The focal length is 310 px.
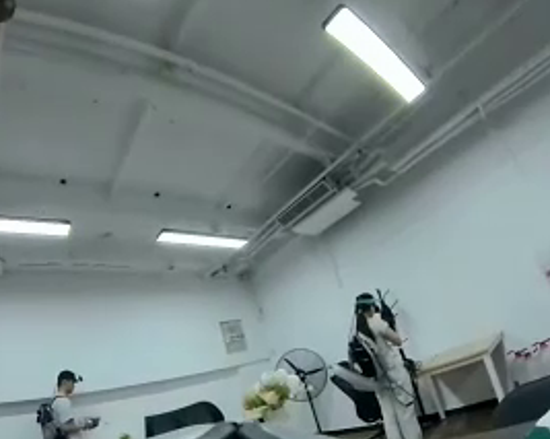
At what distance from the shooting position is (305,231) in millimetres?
4222

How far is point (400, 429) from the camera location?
7.127 ft

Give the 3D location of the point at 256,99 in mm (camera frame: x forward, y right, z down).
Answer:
(2997, -168, -1171)

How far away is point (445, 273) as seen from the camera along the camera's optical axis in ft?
10.504

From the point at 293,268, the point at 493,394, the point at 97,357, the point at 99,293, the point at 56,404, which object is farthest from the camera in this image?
the point at 293,268

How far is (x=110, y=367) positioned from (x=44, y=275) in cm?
141.4

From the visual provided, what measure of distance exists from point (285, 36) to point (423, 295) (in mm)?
3002

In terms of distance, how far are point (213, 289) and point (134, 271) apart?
51.37 inches

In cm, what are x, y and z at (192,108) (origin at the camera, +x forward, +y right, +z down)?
(258.3, -68.8, -96.8)

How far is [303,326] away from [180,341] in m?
1.837

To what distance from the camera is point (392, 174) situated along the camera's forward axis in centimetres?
348.2

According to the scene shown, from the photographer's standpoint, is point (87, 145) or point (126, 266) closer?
point (87, 145)

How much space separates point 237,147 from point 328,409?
3.660 m

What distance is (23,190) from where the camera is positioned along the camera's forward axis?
8.246 ft

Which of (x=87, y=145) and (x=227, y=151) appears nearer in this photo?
(x=87, y=145)

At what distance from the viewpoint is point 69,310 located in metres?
3.152

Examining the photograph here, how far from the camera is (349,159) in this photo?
353.8 centimetres

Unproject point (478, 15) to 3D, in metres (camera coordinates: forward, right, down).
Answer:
(2.866, 2.203, -2.248)

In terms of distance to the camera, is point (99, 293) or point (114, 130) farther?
point (99, 293)

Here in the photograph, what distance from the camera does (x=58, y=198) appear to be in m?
2.722

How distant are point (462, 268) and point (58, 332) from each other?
4.579 metres

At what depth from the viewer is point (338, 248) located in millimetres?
4309

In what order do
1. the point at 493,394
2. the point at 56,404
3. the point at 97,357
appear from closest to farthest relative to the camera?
the point at 56,404
the point at 493,394
the point at 97,357
